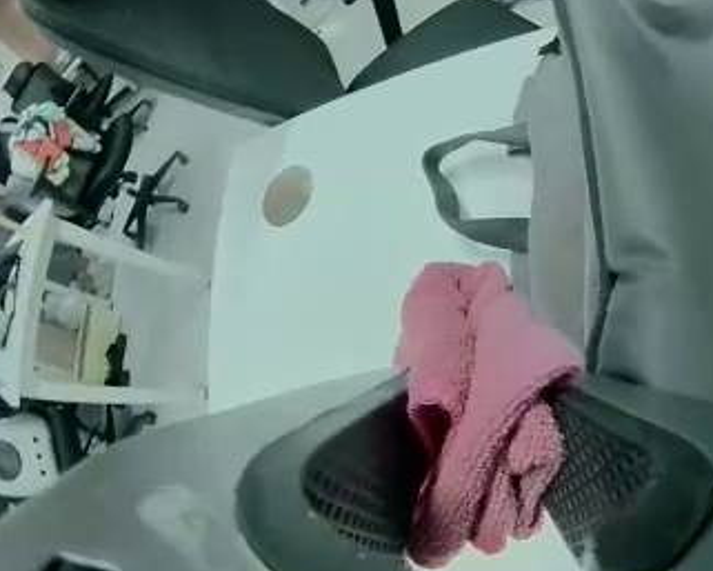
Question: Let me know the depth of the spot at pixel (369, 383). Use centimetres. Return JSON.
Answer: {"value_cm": 9.3}

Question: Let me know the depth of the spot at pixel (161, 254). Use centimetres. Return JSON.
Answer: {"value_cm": 191.1}

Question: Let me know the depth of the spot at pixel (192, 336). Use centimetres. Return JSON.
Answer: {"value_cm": 163.3}

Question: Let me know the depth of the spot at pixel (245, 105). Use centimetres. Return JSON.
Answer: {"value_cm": 30.7}

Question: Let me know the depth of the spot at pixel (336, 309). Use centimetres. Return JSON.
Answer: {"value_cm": 25.6}

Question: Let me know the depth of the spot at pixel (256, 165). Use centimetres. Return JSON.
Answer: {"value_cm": 33.9}

